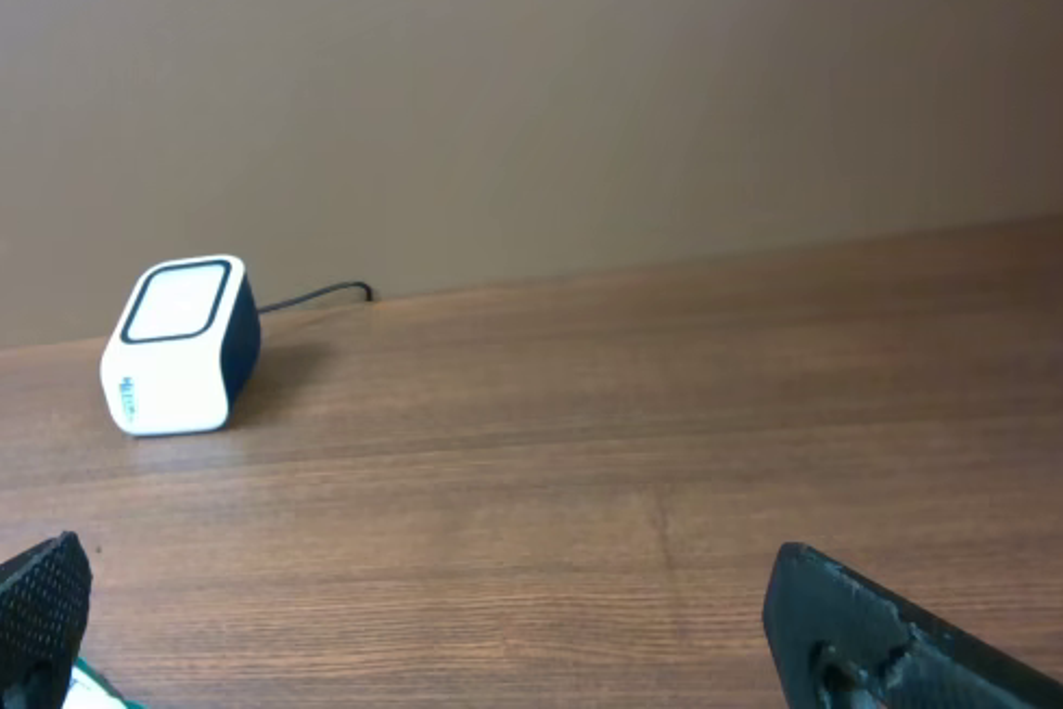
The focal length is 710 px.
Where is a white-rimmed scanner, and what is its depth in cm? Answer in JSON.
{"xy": [181, 354], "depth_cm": 47.5}
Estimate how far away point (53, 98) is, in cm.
58.8
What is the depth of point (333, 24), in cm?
54.8
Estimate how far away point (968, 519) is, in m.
0.313
